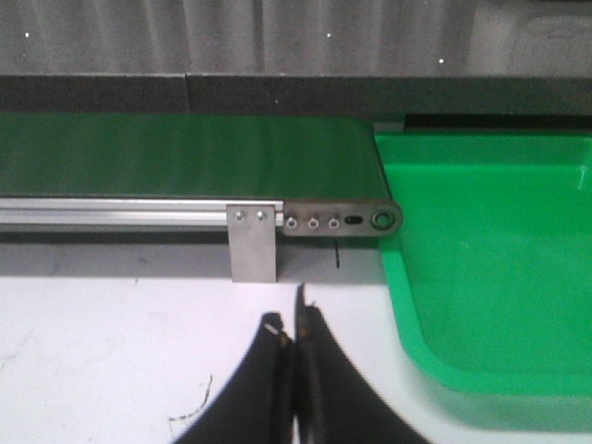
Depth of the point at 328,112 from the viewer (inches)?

approximately 19.9 inches

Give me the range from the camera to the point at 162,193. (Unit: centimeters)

approximately 33.8 centimeters

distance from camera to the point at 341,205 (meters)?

approximately 0.331 meters

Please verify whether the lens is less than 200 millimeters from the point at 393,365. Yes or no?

no

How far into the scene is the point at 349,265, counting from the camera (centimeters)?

approximately 38.9 centimeters

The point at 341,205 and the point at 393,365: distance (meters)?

approximately 0.106 meters

